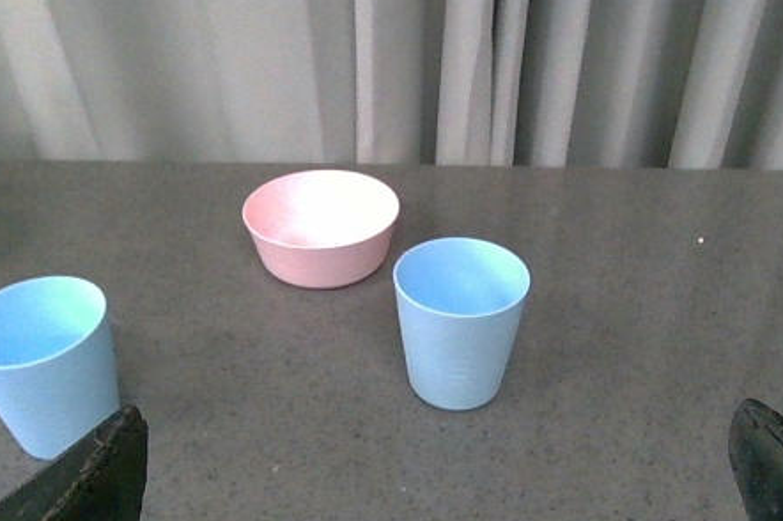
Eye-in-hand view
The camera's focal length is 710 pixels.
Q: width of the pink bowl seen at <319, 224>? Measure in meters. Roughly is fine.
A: approx. 0.11m
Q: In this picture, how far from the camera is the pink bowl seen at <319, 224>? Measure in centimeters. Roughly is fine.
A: approx. 59cm
